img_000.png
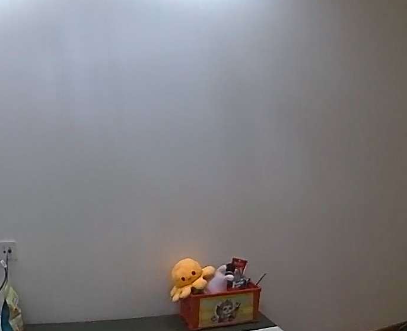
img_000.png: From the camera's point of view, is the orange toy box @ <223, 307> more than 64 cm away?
Yep
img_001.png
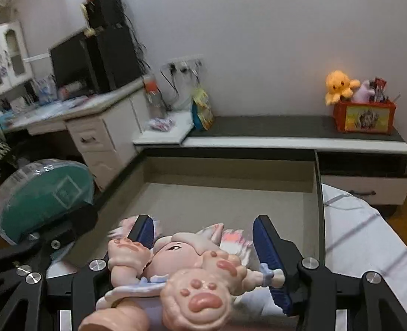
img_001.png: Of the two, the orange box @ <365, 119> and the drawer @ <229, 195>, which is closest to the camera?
The drawer is nearer.
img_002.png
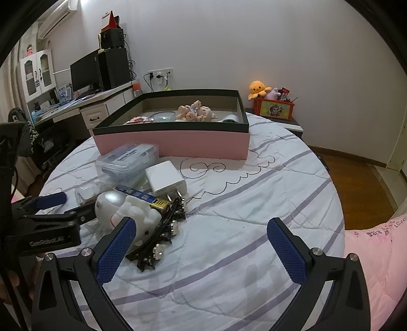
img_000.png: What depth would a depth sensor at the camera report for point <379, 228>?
I'd say 204 cm.
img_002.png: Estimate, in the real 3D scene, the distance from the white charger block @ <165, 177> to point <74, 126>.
I get 247 cm.
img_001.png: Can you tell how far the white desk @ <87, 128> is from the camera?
The depth is 106 cm.
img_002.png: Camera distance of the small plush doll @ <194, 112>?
Close to 28 cm.
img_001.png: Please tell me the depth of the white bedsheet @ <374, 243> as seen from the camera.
It's 20 cm away.
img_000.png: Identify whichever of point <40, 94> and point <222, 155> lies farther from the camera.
The farther one is point <222, 155>.
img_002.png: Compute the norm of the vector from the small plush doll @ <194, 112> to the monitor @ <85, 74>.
Just about 165 cm.
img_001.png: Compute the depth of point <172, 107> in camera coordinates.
Roughly 145 cm from the viewpoint.
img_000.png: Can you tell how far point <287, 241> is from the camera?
About 181 cm from the camera.
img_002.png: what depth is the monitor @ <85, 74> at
103 cm, roughly.
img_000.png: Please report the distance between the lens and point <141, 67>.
Looks like 161 cm.
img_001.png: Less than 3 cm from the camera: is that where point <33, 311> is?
Nope
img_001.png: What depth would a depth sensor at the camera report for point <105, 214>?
Close to 29 cm.
